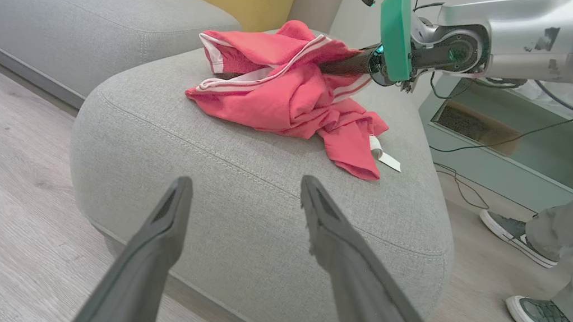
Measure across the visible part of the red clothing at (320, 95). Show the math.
Physical span ≈ 28.3 cm
Endpoints: (204, 47), (385, 123)
Span in pixels = √((385 − 204)² + (123 − 47)²) = 196 px
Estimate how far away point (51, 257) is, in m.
0.494
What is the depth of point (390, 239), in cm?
30.2
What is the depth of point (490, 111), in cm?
119.2
